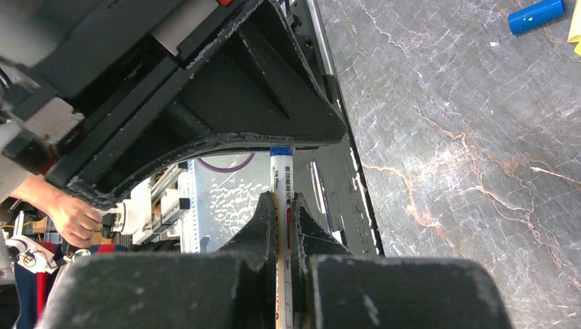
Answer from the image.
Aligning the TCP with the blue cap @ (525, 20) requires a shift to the right.
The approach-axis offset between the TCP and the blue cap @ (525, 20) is 5.8 inches.
